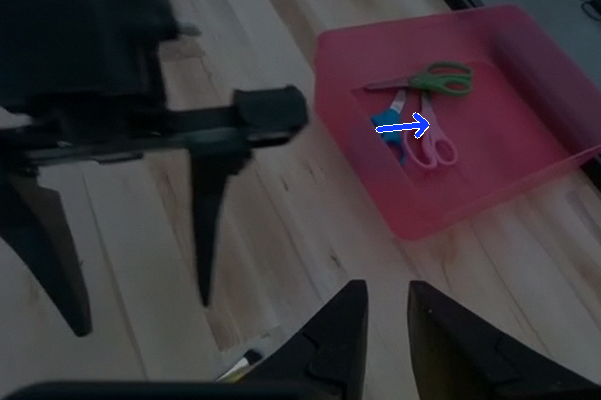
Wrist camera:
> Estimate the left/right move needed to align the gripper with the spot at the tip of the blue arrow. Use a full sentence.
To be in line with the spot at the tip of the blue arrow, the fingertips should slide 6.3 cm right.
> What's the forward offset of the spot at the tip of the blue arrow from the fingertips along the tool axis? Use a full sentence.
The spot at the tip of the blue arrow lies ahead of the gripper tips, along the gripper axis, by 32.1 cm.
